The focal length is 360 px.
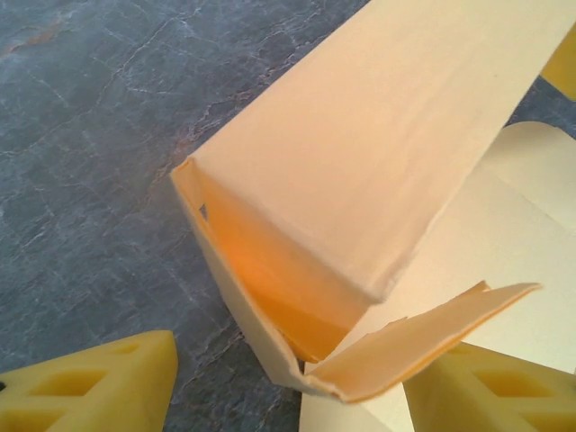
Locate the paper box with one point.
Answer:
(360,162)

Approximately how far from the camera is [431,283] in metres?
0.165

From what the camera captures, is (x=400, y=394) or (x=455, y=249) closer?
(x=400, y=394)

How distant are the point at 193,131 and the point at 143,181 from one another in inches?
1.38

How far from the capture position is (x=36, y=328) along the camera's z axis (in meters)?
0.136

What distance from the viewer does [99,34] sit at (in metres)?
0.190

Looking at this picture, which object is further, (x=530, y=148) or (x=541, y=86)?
(x=541, y=86)

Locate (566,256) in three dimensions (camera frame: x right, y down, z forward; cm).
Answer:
(14.6, 2.0, 18.1)

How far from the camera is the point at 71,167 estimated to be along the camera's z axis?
16.1 centimetres

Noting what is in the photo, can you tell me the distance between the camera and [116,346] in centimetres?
8.0

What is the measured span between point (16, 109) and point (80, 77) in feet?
0.108

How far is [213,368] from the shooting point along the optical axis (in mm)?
140

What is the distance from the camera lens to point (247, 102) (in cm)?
18.9

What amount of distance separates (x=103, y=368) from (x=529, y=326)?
0.180m

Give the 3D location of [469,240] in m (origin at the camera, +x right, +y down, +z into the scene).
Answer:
(0.093, 0.012, 0.177)

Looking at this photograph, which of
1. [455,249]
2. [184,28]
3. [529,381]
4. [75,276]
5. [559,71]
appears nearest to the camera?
[529,381]

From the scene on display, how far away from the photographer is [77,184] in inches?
6.26

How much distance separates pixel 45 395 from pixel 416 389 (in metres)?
0.078
